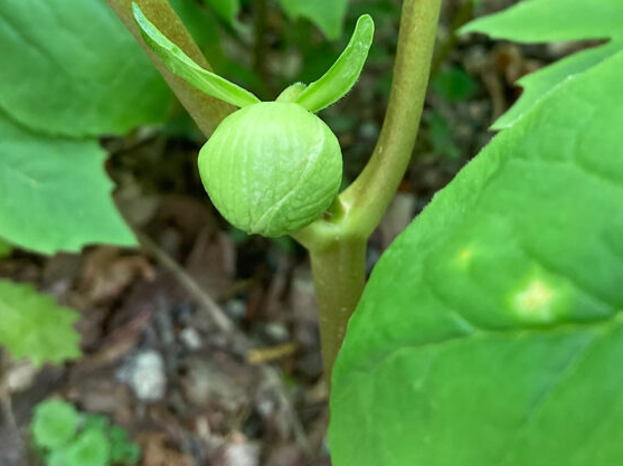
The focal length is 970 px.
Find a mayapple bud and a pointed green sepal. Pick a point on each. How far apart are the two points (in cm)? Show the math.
Mayapple bud: at (270, 141), depth ≈ 10.3 cm
Pointed green sepal: at (190, 66), depth ≈ 10.5 cm
Difference across the image ≈ 1.2 cm
Depth difference = 10.5 - 10.3 = 0.2 cm
Distance = √(difference across the image² + depth difference²) = √(1.2² + 0.2²) = 1.2 cm
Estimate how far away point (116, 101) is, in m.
0.17
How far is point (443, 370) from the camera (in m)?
0.10
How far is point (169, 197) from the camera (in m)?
0.24
